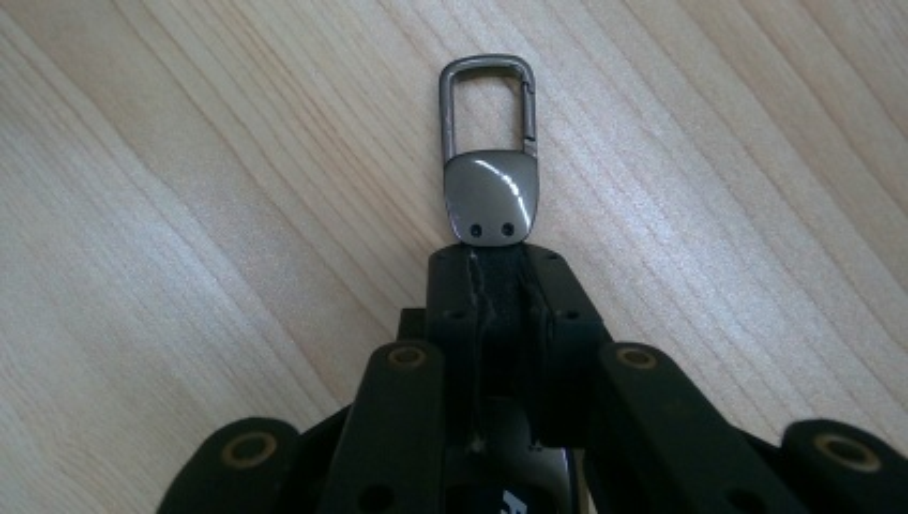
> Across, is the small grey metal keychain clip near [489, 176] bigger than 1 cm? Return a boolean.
True
